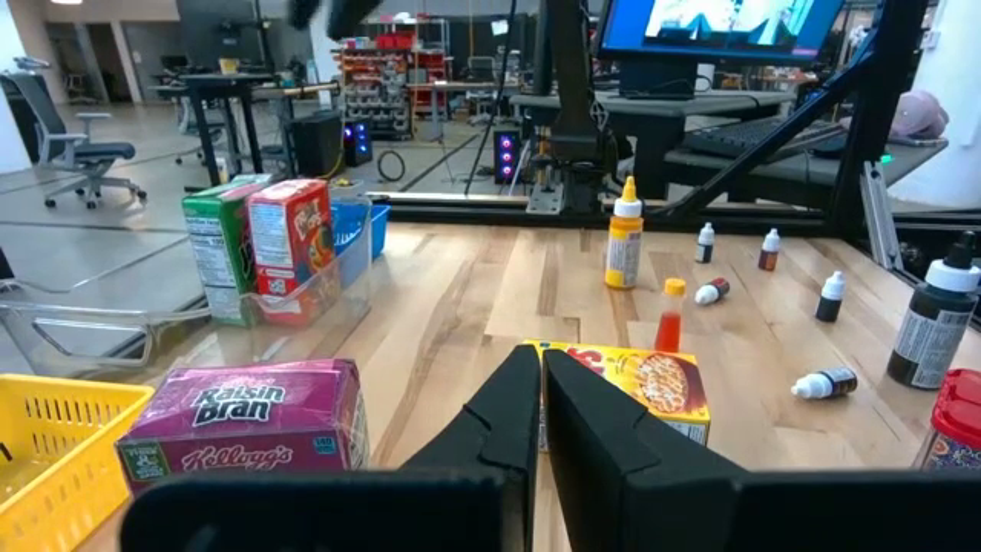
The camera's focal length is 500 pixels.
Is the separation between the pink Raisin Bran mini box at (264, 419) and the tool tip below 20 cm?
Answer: Yes
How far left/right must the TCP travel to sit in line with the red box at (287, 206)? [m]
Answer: 0.198 m to the left
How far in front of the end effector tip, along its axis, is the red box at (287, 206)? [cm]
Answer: 34.3 cm
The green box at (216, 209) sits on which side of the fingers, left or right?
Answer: Left
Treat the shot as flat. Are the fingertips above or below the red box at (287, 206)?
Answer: Below
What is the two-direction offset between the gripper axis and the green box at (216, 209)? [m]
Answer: 0.256 m to the left, then 0.033 m down
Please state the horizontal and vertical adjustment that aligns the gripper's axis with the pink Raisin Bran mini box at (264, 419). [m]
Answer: 0.093 m to the left, then 0.051 m down
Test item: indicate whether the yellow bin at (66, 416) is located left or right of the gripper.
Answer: Left
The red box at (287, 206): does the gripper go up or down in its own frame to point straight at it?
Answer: Down
